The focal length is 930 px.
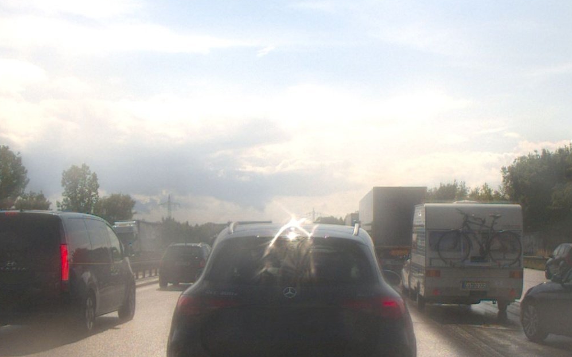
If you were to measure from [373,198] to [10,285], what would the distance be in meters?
30.5

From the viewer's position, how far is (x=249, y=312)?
6.30 metres

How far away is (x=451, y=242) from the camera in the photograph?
65.8 feet

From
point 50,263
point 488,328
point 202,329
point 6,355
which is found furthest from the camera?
point 488,328

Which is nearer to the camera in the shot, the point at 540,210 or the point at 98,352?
the point at 98,352

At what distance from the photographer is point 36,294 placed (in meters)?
13.8

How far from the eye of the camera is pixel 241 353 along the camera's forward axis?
6.20 metres

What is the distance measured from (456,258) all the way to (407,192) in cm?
2378

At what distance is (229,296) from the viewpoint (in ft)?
20.7

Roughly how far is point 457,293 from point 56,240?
934 cm

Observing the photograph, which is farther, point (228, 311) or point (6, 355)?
point (6, 355)

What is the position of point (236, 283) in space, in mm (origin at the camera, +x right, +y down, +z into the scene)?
(-340, 682, 6288)

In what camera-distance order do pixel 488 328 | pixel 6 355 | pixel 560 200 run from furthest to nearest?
pixel 560 200 → pixel 488 328 → pixel 6 355

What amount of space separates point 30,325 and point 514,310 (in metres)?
10.4

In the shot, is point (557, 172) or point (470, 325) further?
point (557, 172)

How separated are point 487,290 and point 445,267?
1046 mm

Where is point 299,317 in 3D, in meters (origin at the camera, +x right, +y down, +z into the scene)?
(0.09, 0.90, 6.24)

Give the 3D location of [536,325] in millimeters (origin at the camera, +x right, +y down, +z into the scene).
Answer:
(4069, 2274, 14910)

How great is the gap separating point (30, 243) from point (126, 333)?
2.40m

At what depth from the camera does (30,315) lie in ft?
45.2

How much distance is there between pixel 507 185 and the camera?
3043 inches

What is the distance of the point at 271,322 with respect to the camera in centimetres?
631

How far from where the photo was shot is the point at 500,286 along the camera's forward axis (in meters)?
19.8
